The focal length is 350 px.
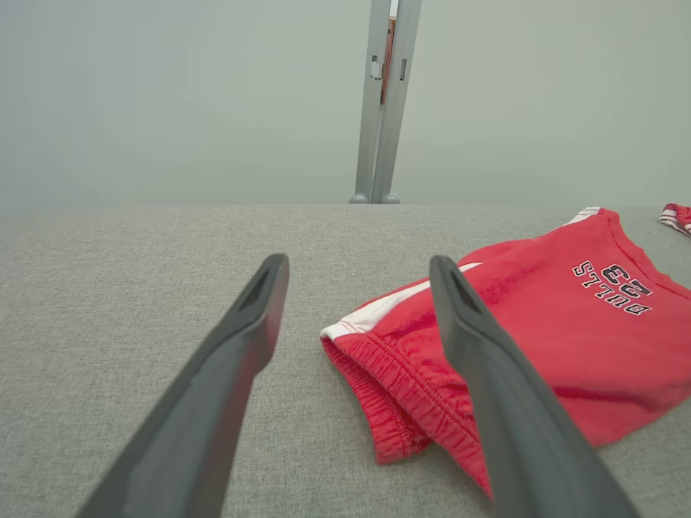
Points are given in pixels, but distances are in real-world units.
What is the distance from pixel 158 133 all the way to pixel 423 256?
55.7 centimetres

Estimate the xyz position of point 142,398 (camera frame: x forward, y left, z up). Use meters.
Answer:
(0.206, 0.120, -0.082)

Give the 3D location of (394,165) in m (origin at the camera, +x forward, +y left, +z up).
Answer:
(0.718, -0.101, 0.194)

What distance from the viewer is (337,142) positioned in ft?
2.222

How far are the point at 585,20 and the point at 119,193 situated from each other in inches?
36.72

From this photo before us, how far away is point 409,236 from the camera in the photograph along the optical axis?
0.368 metres

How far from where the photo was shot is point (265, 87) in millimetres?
602

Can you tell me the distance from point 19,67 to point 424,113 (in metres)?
0.698

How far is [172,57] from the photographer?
55.6cm

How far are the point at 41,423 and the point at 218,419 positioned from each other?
8.04 inches

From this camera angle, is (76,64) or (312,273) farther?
(76,64)

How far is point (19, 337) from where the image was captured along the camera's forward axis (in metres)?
0.235

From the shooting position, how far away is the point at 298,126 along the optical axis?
65.0 centimetres

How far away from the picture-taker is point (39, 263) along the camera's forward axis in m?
0.300

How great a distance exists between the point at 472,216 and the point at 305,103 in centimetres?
38.4

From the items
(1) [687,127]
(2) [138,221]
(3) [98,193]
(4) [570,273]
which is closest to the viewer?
(4) [570,273]

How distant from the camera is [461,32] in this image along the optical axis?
58.3 cm

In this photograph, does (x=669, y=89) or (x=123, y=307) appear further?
(x=669, y=89)

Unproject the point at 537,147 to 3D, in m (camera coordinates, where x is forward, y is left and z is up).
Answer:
(0.729, -0.408, 0.238)

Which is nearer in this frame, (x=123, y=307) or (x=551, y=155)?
(x=123, y=307)

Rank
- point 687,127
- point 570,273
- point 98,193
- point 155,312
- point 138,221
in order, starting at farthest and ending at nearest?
point 687,127
point 98,193
point 138,221
point 570,273
point 155,312

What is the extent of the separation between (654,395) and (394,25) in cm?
61.0

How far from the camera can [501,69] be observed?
0.627 m
